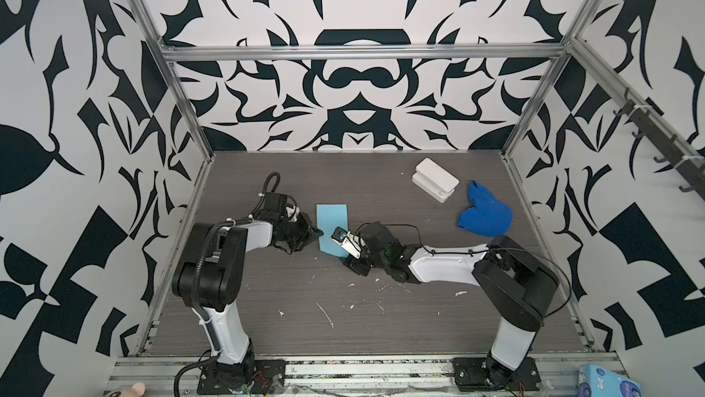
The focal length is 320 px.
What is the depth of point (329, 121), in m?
1.183
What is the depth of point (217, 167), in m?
1.247
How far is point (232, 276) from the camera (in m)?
0.528
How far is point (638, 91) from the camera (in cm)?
73.4
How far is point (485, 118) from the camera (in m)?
1.168
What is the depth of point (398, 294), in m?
0.886
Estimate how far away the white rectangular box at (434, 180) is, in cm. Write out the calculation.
True size ≈ 15.7 cm
Edges: (414, 166), (454, 193)
Apparent size = √((454 − 414)² + (193 − 166)²) = 48 px
Distance = focal length × true size ÷ apparent size = 320 × 15.7 ÷ 48 = 104.7 cm
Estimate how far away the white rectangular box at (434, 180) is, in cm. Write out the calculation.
True size ≈ 11.2 cm
Edges: (425, 193), (443, 166)
Apparent size = √((443 − 425)² + (193 − 166)²) = 32 px
Distance = focal length × true size ÷ apparent size = 320 × 11.2 ÷ 32 = 112.0 cm
